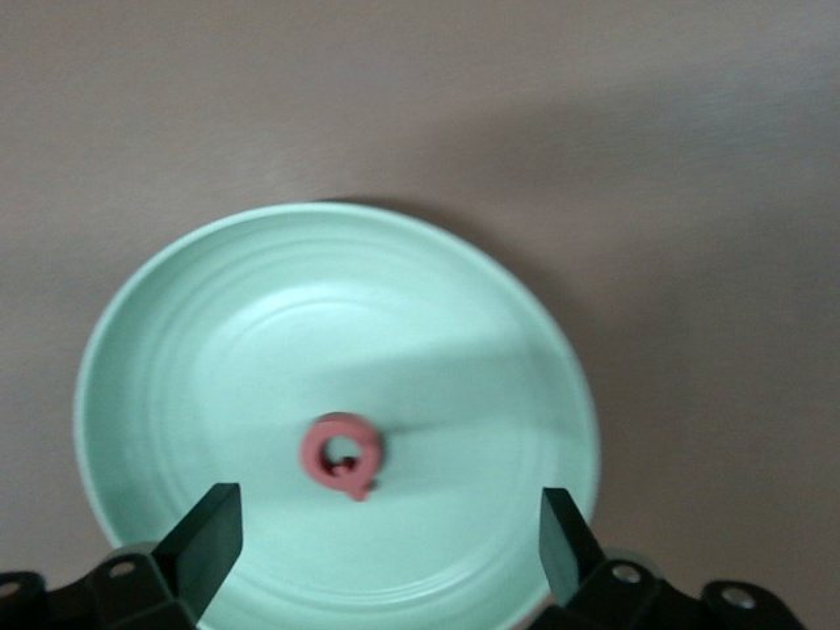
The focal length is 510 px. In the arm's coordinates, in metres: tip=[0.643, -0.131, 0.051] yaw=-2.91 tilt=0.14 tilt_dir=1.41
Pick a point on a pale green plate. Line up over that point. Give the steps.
Pale green plate: at (133, 328)
Where the gripper would land: (405, 443)
Gap right in the picture: about -0.100 m
Gap up in the picture: about 0.054 m
Picture right, in the arm's axes = (cos(yaw), sin(yaw)) = (cos(-2.91), sin(-2.91)) = (-0.973, -0.230)
Picture up, in the arm's axes = (-sin(yaw), cos(yaw)) = (0.230, -0.973)
Move = gap right * picture right + gap up * picture up = -0.100 * (-0.973, -0.230) + 0.054 * (0.230, -0.973) = (0.110, -0.030) m
Target = tip + move = (0.643, -0.131) + (0.110, -0.030) = (0.753, -0.161) m
Distance to move = sqrt(0.110^2 + (-0.030)^2) = 0.114 m
Lined up before the move (within 0.02 m)? 0.114 >= 0.02, so no
